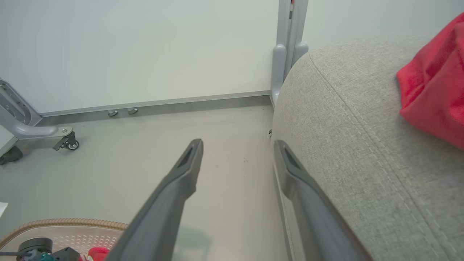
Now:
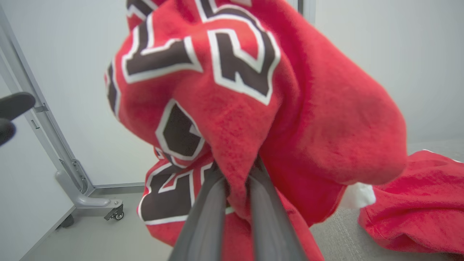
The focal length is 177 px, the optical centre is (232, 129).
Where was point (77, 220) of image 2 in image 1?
[26, 153]
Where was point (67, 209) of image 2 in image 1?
[7, 141]
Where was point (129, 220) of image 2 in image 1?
[86, 149]
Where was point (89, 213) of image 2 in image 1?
[40, 145]
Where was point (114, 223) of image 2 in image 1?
[68, 154]
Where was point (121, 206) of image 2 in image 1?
[71, 133]
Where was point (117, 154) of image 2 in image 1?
[52, 71]
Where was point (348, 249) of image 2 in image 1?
[378, 163]
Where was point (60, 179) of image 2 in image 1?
out of view
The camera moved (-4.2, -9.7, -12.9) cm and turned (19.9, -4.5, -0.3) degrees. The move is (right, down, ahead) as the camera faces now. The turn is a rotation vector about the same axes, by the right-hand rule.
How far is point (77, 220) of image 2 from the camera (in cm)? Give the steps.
Match in image 1: (26, 153)
Lens distortion: too large to triangulate
Depth by eye ≈ 72.4 cm
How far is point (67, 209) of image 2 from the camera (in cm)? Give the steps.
Match in image 1: (7, 141)
Lens distortion: too large to triangulate
Depth by eye ≈ 66.1 cm
